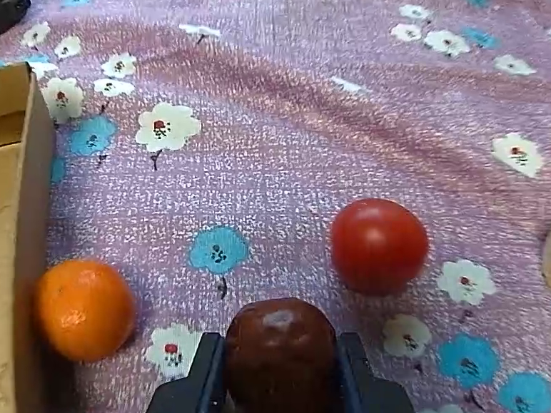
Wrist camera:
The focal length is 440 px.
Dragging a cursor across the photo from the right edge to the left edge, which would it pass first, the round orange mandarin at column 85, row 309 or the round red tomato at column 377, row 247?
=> the round red tomato
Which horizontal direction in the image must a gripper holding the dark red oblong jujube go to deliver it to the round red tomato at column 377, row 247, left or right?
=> right
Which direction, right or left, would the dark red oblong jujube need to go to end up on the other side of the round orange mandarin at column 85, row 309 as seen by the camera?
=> left
